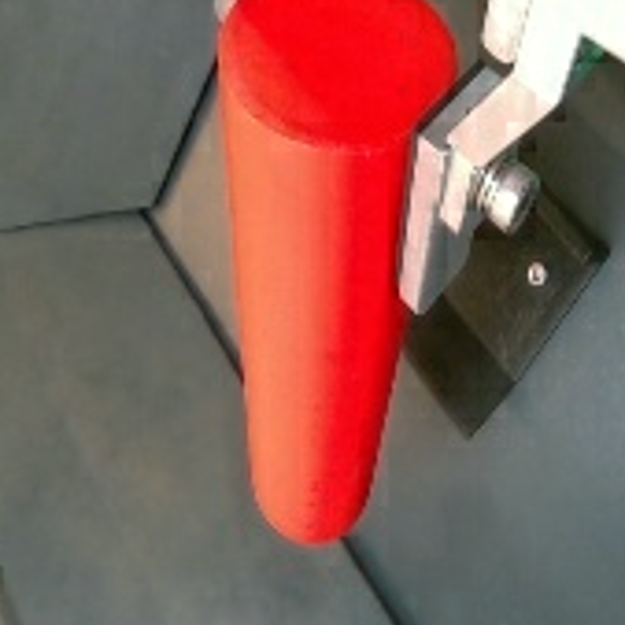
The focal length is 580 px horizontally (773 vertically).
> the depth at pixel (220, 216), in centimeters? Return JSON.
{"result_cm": 46.7}
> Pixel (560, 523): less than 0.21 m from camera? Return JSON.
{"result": false}
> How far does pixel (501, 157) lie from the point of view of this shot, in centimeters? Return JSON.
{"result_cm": 10.4}
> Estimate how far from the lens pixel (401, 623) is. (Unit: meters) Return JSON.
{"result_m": 0.399}
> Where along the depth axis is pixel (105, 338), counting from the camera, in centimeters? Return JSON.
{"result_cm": 46.8}
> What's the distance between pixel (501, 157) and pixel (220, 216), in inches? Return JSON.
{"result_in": 15.0}
